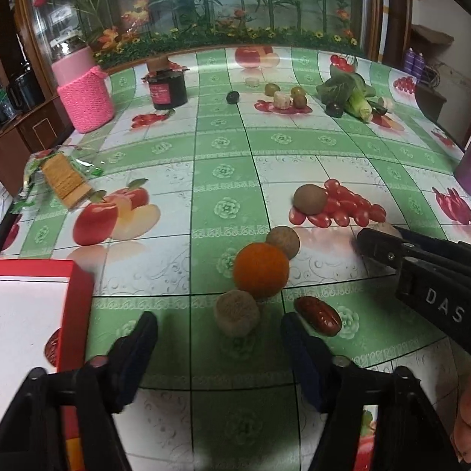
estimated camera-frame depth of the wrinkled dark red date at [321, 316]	0.118 m
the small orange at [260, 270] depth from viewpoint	0.121 m
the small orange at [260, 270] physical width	0.031 m
